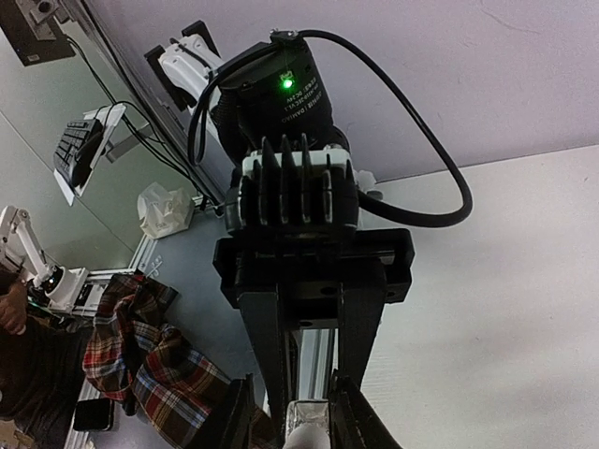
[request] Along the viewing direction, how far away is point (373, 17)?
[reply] ~42.9 cm.
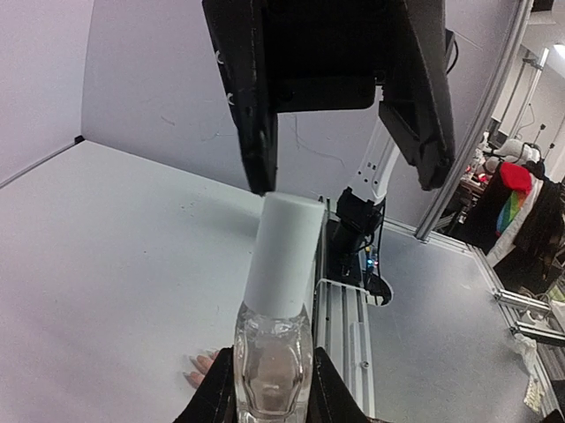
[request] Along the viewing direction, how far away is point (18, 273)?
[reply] ~34.4 cm.
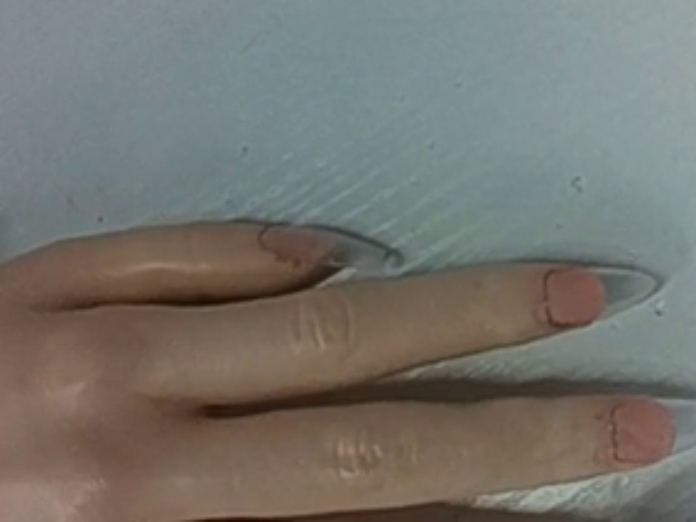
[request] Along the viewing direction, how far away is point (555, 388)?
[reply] ~14.8 cm.
